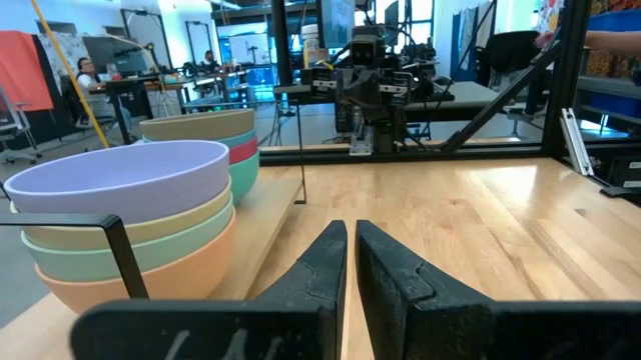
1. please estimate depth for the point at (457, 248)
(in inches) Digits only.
16.3
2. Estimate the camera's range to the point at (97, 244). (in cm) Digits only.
19.7
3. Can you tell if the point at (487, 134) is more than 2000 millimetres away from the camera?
no
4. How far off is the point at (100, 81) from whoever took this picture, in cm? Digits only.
356.1
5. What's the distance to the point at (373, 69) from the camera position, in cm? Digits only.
58.9
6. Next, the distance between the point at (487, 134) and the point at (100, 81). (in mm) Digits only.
4069
